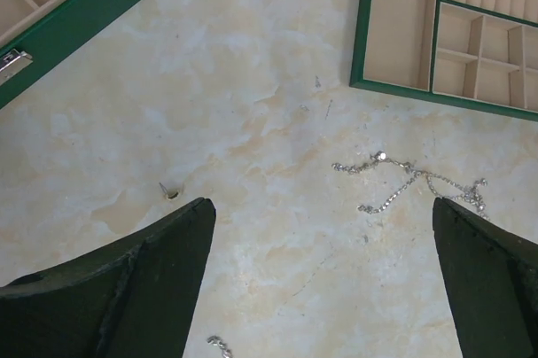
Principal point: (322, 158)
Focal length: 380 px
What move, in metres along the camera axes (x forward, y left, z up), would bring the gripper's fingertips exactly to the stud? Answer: (0.152, 0.121, -0.007)
